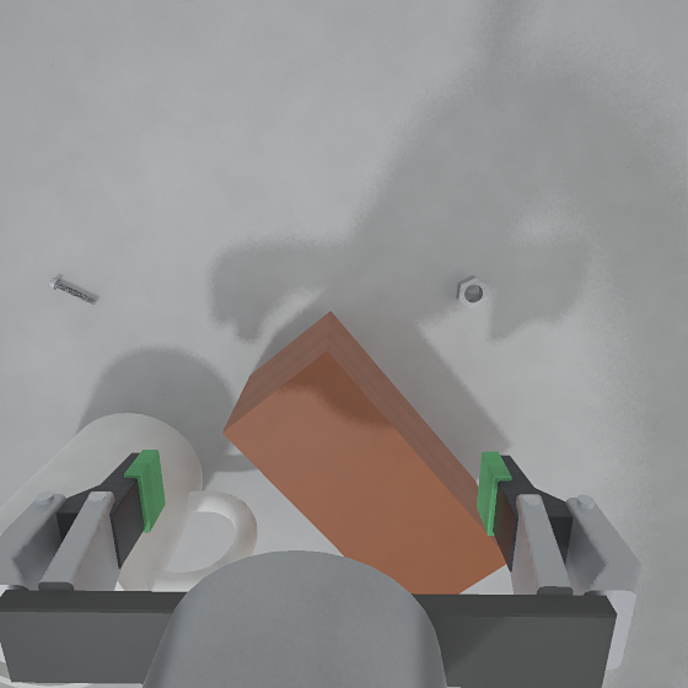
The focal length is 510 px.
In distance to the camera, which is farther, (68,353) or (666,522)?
(666,522)

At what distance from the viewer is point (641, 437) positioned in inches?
10.45

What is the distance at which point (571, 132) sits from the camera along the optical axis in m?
0.221

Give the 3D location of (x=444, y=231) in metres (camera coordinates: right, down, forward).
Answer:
(0.046, -0.051, 0.233)

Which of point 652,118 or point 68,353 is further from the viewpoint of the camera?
point 68,353

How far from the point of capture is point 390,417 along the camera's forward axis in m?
0.202

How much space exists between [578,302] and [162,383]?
20.6 centimetres

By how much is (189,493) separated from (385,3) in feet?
0.763

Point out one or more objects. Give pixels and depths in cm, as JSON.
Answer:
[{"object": "nut", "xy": [476, 300], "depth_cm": 23.9}, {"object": "bolt", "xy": [58, 285], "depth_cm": 23.7}, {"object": "block", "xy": [363, 463], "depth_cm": 20.1}]

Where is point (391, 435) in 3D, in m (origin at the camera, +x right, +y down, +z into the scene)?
(0.018, 0.035, 0.197)

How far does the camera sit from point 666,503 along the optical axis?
27.7cm

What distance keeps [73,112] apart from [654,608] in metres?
0.398

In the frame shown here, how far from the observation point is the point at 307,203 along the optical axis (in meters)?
0.230

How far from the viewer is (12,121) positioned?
219mm

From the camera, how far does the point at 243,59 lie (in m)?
0.212

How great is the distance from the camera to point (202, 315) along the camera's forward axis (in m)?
0.245

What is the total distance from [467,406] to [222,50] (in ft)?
0.641

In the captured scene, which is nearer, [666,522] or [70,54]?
[70,54]
